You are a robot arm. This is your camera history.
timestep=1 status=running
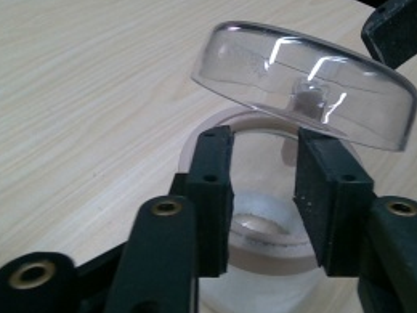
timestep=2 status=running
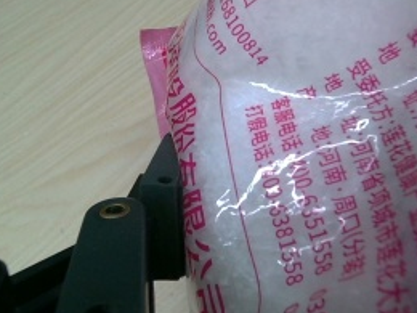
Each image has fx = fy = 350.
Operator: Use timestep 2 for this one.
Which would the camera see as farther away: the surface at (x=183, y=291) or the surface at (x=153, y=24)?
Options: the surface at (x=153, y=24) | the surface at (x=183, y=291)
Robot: the surface at (x=153, y=24)
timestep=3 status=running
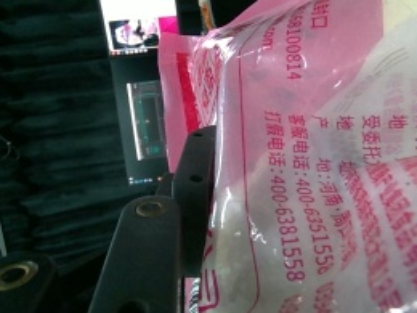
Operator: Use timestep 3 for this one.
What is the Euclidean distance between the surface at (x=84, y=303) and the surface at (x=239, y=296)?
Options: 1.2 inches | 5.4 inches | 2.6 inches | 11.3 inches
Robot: 1.2 inches
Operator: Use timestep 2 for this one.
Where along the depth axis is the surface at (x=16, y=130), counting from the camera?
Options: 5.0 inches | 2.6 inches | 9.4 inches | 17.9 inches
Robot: 9.4 inches
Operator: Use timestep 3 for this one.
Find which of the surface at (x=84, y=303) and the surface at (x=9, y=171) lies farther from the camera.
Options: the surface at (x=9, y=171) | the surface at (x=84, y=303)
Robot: the surface at (x=9, y=171)
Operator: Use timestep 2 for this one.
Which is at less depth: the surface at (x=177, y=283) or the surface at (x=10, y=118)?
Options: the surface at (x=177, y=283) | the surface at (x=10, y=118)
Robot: the surface at (x=177, y=283)
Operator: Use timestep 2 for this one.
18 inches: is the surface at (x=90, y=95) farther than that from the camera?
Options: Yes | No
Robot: No
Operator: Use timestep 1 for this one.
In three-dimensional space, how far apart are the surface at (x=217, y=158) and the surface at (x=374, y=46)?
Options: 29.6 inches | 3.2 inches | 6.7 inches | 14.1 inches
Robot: 3.2 inches
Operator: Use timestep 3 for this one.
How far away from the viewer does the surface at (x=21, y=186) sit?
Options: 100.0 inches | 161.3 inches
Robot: 100.0 inches
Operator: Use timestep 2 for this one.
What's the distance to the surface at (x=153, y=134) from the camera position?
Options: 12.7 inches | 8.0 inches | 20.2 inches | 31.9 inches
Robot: 8.0 inches
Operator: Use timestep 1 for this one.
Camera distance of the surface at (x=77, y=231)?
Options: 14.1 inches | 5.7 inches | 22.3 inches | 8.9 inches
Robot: 8.9 inches
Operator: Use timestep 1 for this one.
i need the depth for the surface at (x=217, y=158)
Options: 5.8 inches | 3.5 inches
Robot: 3.5 inches
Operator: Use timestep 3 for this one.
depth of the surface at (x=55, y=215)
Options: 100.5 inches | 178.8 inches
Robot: 100.5 inches
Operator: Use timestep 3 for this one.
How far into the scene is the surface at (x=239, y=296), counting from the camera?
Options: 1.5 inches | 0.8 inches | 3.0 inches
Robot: 3.0 inches
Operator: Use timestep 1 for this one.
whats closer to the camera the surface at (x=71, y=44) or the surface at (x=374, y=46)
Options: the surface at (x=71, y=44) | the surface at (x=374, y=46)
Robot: the surface at (x=374, y=46)
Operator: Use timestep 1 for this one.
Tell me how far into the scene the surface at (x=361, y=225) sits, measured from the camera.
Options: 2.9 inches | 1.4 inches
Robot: 2.9 inches
